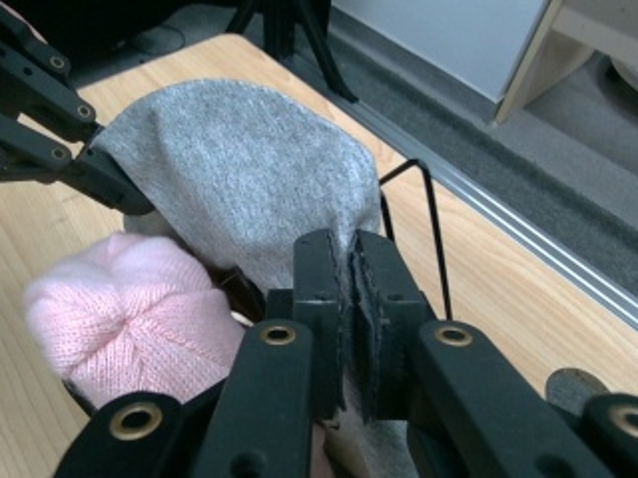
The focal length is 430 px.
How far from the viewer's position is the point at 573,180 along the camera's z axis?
4.158 ft

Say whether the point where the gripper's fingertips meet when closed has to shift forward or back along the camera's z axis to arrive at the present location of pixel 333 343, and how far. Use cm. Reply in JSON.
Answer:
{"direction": "back", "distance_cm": 3.4}

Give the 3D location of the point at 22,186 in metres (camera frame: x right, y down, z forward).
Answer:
(-0.276, -0.049, 0.392)

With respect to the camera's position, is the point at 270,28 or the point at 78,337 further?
the point at 270,28

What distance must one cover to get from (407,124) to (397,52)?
1.064ft

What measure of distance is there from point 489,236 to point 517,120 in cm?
119.3

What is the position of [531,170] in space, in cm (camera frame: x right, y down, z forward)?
(62.0, -20.1, 128.4)

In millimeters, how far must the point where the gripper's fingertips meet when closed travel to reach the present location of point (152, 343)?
56

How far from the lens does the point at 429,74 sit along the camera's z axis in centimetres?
147.2

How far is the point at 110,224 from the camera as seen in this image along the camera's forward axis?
1.225ft

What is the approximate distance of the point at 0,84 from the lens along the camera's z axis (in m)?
0.170

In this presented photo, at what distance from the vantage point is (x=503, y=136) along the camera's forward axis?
1.363 meters

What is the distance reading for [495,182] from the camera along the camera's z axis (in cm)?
124.9

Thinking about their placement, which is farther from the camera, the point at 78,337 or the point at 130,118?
the point at 130,118

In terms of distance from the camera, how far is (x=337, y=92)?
1.440 m

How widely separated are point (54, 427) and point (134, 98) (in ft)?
1.127

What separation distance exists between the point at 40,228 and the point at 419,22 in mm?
1358

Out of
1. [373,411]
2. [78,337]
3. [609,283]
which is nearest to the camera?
[373,411]

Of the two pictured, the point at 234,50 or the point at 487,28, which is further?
the point at 487,28

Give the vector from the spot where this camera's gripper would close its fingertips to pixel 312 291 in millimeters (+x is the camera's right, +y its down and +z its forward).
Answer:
(-6, 3, -31)

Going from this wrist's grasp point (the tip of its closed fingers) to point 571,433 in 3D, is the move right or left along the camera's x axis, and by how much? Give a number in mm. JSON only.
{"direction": "right", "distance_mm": 25}

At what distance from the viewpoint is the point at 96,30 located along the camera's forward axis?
4.494ft

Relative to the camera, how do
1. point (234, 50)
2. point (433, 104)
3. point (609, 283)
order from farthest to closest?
1. point (433, 104)
2. point (609, 283)
3. point (234, 50)

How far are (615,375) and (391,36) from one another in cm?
143.5

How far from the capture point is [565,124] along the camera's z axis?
4.634 feet

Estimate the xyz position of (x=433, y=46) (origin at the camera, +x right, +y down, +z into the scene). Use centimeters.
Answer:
(37.0, -62.2, 140.9)

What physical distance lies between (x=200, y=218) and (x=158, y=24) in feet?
5.370
